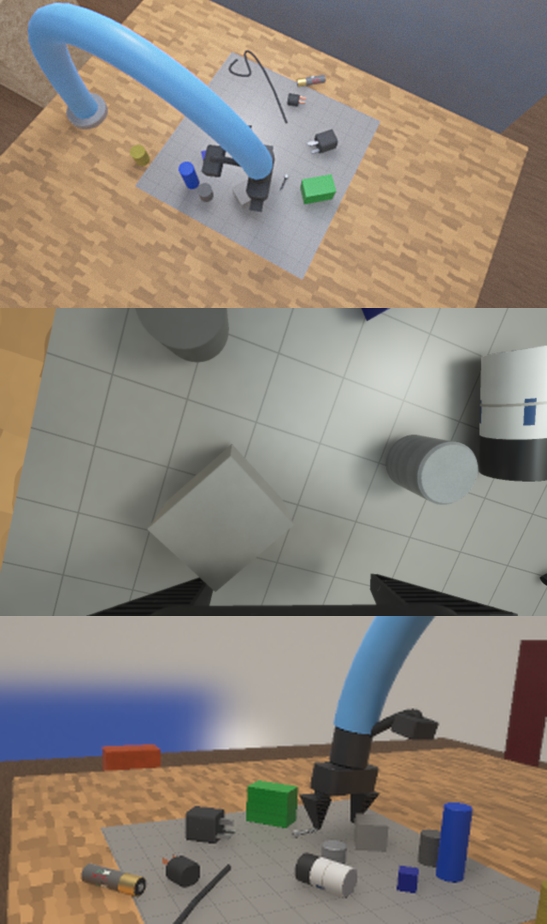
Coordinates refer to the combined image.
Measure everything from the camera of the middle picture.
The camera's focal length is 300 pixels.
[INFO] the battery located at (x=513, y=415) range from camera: 6 in
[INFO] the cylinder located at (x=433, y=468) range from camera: 5 in
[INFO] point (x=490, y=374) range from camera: 6 in
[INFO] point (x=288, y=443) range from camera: 6 in
